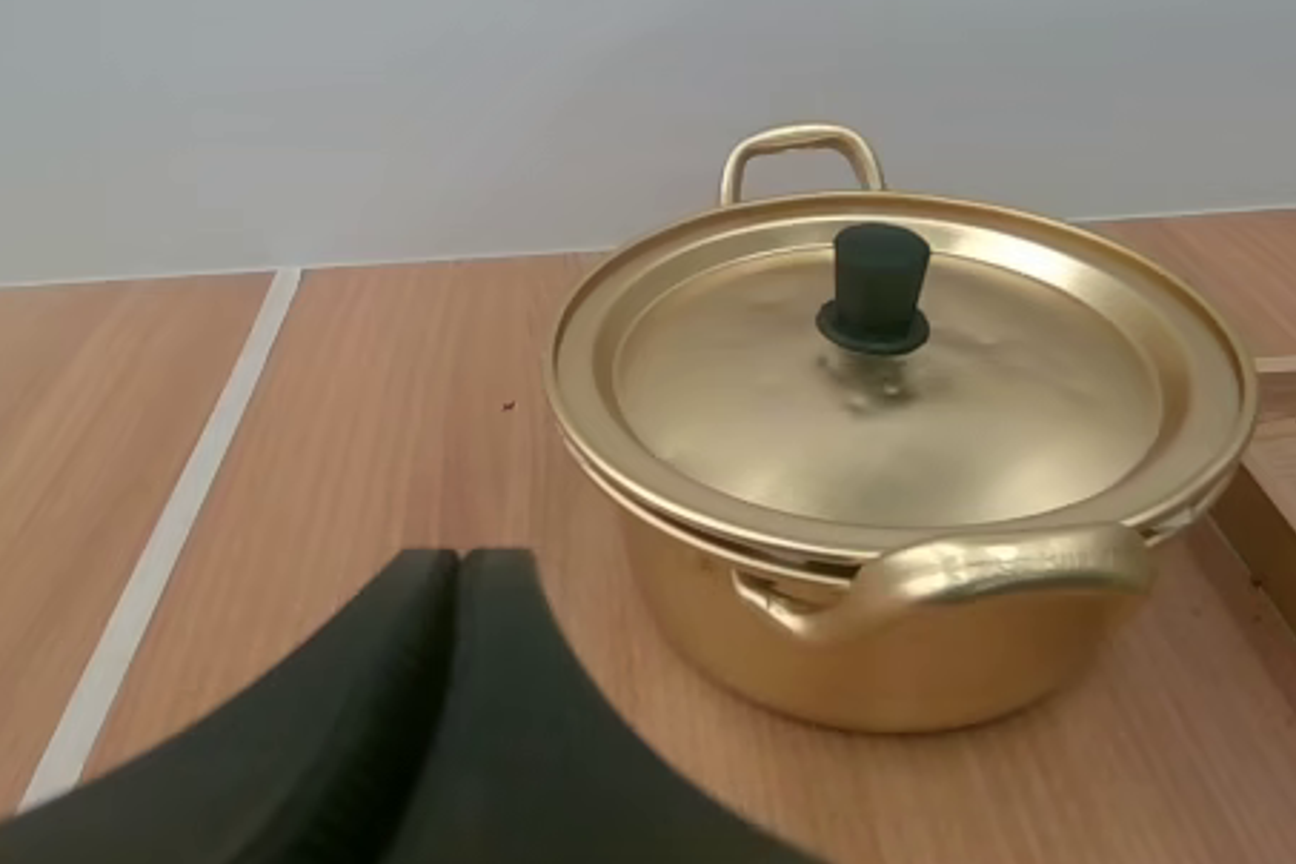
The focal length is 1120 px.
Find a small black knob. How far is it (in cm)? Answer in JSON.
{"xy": [871, 318], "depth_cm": 27.2}
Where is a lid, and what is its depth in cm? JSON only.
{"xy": [833, 376], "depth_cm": 26.5}
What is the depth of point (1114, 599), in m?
0.205
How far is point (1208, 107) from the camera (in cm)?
46.3
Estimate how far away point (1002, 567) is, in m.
0.186
